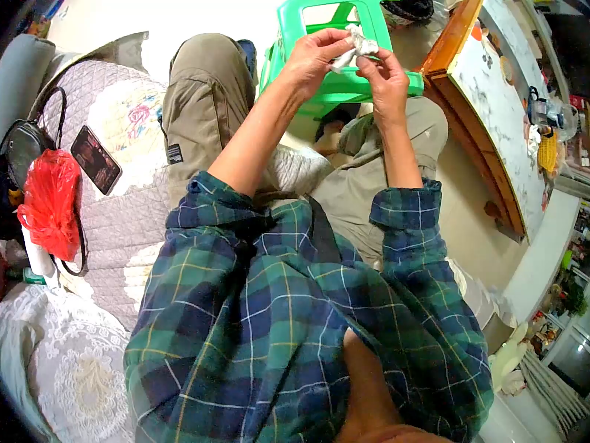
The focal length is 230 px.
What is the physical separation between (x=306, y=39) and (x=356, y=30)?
0.229ft

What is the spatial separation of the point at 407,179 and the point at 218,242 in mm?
283

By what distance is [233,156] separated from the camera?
10.25 inches

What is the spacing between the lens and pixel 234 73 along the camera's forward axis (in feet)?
0.89

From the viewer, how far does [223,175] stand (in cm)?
26.3

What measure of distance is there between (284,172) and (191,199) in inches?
10.15

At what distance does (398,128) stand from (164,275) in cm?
34.7

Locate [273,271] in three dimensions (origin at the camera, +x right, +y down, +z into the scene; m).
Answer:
(-0.025, 0.056, 0.252)

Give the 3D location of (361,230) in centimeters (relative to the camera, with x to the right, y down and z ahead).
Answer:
(12.2, 1.8, 40.7)

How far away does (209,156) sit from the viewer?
1.017ft

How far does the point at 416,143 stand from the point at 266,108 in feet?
0.84

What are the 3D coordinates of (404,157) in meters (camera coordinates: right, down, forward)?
(0.163, -0.095, 0.302)

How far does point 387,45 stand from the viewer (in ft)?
0.97

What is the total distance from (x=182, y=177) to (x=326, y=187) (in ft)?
0.93

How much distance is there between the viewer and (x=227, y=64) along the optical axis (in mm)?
252

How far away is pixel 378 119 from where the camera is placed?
301 mm

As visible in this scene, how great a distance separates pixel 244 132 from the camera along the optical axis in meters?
0.26

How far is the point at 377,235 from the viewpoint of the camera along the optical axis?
407mm
